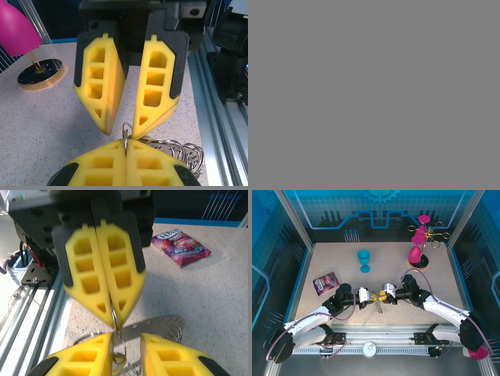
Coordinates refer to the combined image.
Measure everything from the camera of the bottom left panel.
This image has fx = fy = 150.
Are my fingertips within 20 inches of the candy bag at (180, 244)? Yes
